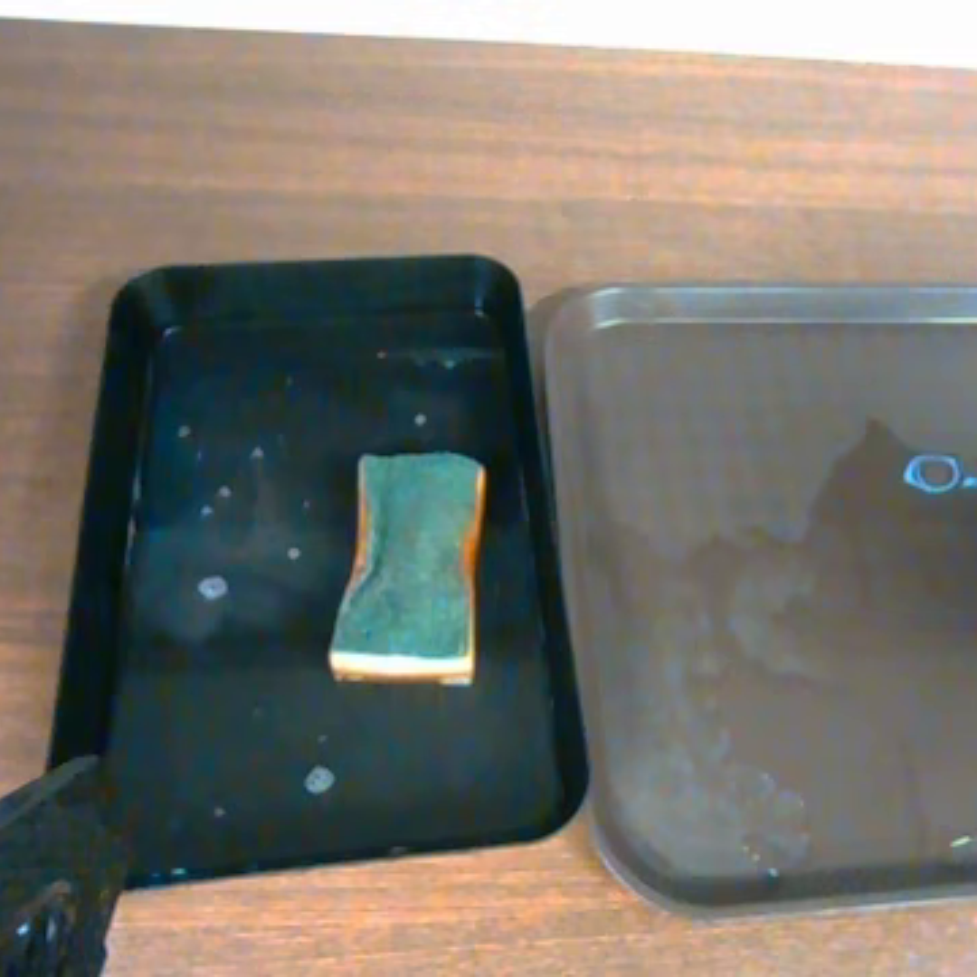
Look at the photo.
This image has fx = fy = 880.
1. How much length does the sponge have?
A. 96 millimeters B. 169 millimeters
A.
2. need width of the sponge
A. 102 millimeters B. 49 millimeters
B.
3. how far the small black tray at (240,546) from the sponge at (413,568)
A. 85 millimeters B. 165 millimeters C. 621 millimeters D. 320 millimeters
A.
